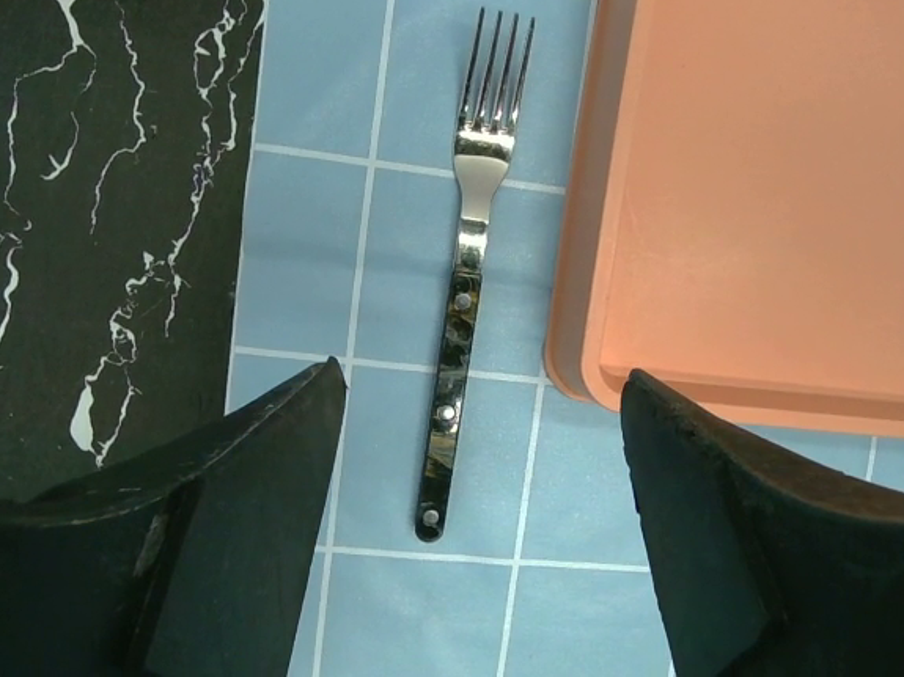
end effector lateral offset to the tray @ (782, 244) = 5.0 inches to the right
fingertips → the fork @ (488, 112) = 5.4 inches
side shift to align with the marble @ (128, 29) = 5.3 inches to the left
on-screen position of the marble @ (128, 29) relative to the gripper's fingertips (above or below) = above
